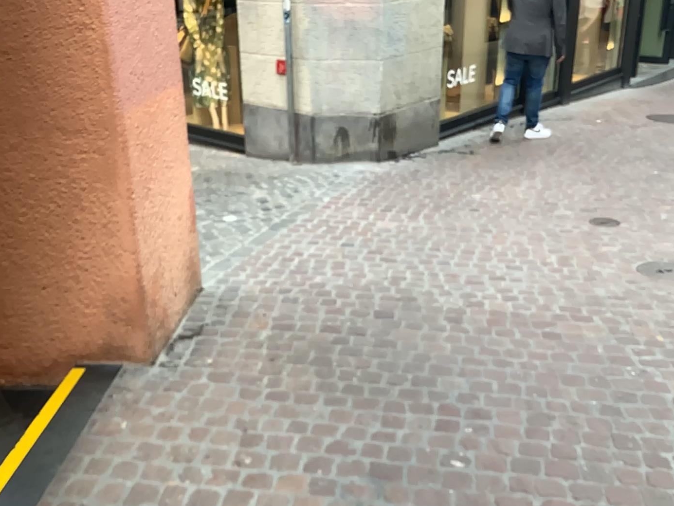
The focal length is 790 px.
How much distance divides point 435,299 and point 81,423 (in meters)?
1.85

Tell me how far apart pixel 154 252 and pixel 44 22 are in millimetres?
1004

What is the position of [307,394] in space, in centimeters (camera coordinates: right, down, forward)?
(-11, 53, 296)

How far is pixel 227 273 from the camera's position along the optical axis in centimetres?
421

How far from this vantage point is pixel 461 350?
11.0ft

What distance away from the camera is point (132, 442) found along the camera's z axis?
8.57 feet

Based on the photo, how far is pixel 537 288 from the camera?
4.05 m

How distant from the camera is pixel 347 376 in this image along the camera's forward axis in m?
3.10

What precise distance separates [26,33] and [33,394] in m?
1.40

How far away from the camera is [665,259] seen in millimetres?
4499

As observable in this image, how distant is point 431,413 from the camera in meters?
2.84

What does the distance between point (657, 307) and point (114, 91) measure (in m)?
2.70

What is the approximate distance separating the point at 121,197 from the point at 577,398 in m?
1.87

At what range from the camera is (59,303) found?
3.11m

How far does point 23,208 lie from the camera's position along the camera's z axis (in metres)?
2.97

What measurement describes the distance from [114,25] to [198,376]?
1.34 m

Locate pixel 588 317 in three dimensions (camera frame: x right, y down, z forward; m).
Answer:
(1.17, 0.30, 3.70)

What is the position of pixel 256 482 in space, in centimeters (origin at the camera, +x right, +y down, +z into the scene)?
(-25, 71, 243)
